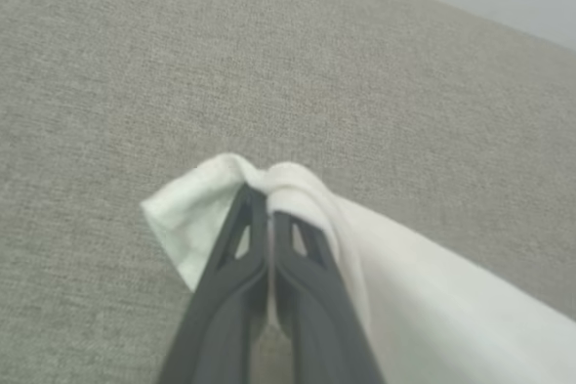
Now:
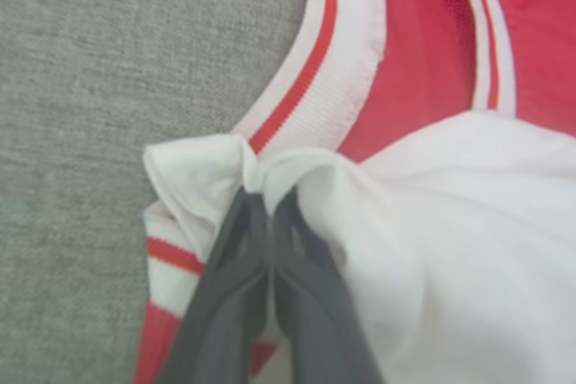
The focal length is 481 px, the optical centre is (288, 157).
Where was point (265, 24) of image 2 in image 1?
hidden
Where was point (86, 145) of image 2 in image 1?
[126, 294]
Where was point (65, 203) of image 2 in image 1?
[109, 334]
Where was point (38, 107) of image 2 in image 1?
[96, 268]
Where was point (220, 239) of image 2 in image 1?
on the gripper
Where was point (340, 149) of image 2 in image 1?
hidden
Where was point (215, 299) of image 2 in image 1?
on the gripper
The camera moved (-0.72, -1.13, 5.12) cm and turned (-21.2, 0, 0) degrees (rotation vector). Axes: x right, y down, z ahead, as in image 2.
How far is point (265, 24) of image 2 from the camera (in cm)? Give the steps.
Match in image 1: hidden, so can't triangulate
Depth ≈ 12.5 cm
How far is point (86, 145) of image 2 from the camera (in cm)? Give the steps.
Match in image 1: (126, 294)
Lens distortion: small
Corrected for the turn = (126, 294) rotated by (21.2, 0, 0) degrees = (132, 112)
Shift in x = 132 - 86 = 46 px
Pixels from centre = 132 - 288 = -156 px
Depth = (focal length * move right - pixels from centre * move ahead) / shift = (481 * (-0.72) - (-156) * 5.12) / 46 = (-346.32 - (-798.72)) / 46 = 452.4 / 46 = 9.8 cm
